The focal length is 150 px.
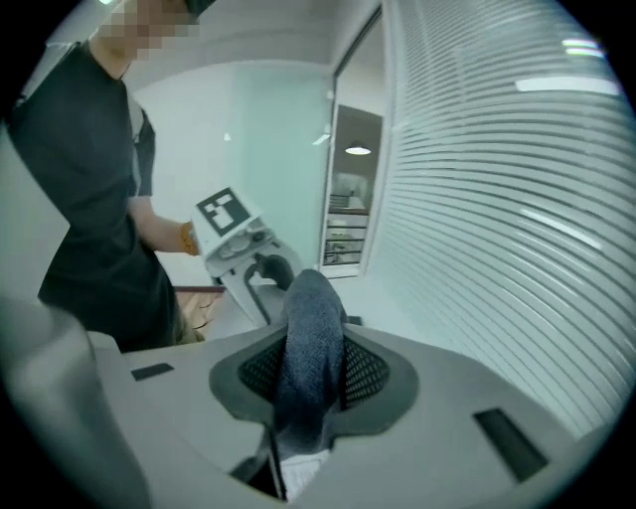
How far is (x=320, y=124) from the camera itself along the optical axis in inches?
45.84

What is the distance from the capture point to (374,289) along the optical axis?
291 mm

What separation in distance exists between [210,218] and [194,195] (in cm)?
150.2

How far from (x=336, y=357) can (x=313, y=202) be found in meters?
1.456

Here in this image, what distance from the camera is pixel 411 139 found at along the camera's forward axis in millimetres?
375

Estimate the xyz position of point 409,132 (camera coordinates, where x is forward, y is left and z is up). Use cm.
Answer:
(37.4, -30.3, 39.2)

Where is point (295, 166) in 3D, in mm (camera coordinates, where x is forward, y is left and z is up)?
(1264, 209, 776)

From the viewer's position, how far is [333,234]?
7.248 feet

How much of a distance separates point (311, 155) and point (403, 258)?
4.145ft

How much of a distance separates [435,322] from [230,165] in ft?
5.491

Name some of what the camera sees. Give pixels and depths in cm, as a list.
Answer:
- bunched dark blue cloth [310,329]: 7.7 cm

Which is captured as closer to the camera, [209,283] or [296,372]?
[296,372]

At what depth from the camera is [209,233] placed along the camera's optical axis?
0.482ft

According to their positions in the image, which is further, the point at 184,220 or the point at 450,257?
the point at 184,220

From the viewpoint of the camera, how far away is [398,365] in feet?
0.163

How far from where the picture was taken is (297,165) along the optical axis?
1264 mm

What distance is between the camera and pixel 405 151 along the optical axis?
409mm

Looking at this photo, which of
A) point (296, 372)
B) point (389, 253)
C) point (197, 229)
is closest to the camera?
point (296, 372)
